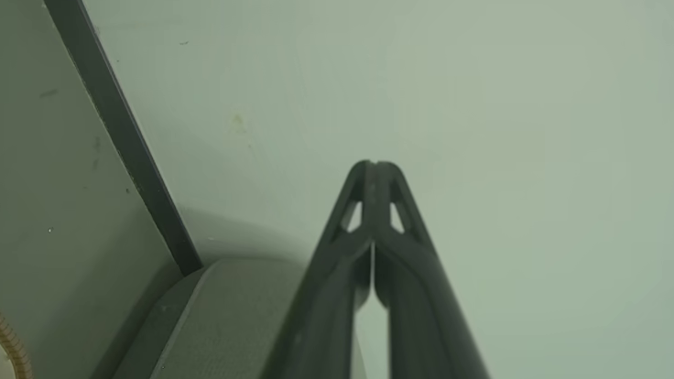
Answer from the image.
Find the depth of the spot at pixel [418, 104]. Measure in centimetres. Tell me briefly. The estimated depth of the spot at pixel [418, 104] from the camera is 58.2 cm.
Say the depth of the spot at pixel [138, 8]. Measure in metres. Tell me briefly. The spot at pixel [138, 8] is at a depth of 0.575 m.
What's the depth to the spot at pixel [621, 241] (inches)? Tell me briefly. The camera sees the spot at pixel [621, 241] at a depth of 25.3 in.
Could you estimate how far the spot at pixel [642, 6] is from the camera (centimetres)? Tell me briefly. From the lens, the spot at pixel [642, 6] is about 44.9 cm away.
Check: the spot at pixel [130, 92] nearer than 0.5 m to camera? no
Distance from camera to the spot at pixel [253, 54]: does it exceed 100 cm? no
